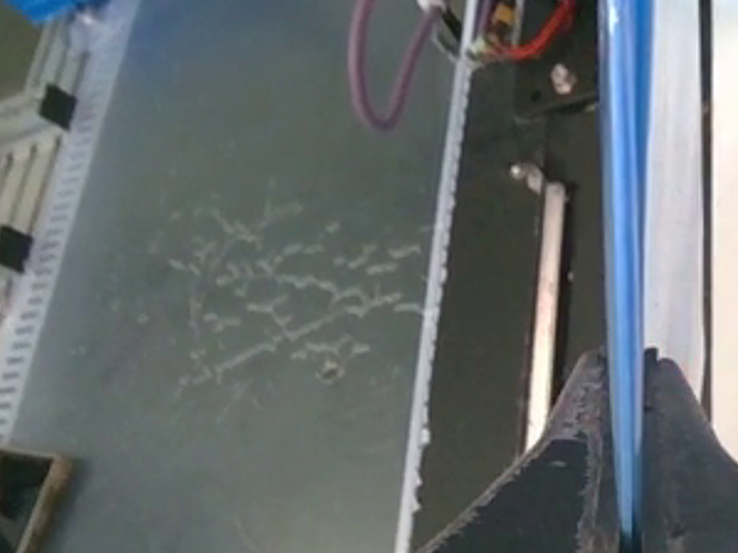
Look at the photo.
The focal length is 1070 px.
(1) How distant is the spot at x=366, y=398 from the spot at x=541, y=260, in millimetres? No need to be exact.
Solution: 118 mm
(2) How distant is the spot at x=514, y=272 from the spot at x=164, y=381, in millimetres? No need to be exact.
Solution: 251 mm
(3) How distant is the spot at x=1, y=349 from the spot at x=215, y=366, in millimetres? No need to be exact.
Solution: 227 mm
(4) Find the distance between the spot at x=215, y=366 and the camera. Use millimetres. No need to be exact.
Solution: 662 mm
